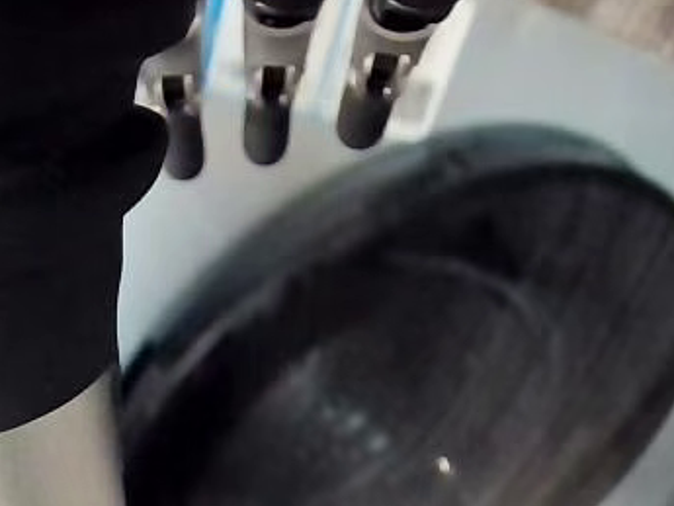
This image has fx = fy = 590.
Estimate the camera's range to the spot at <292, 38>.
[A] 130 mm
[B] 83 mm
A
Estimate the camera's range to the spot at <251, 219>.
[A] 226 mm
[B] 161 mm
A
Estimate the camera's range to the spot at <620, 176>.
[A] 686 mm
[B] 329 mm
B
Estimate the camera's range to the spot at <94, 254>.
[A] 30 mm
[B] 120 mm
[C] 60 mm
C
